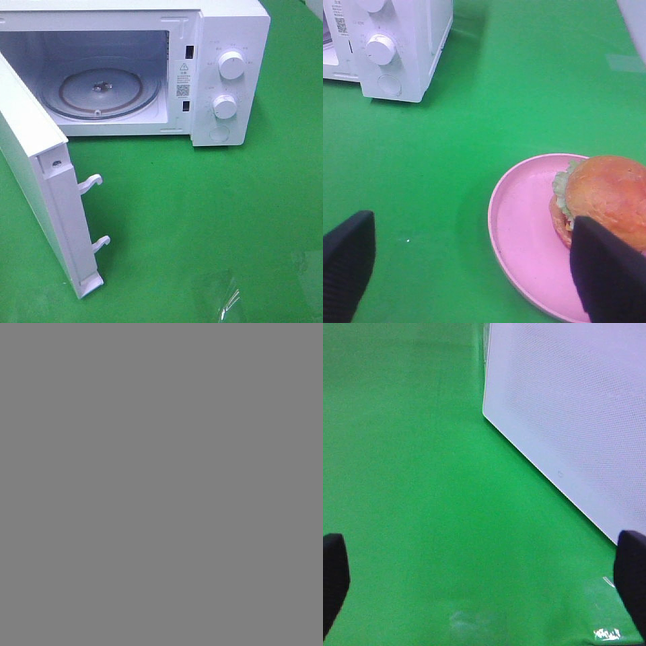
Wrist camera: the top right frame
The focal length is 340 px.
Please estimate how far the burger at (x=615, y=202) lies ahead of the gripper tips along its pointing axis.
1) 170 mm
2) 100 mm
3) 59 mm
1
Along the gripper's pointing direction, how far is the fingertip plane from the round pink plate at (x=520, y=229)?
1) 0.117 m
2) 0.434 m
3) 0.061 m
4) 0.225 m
4
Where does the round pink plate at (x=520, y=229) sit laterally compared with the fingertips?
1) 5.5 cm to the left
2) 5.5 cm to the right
2
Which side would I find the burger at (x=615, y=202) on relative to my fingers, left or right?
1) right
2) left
1
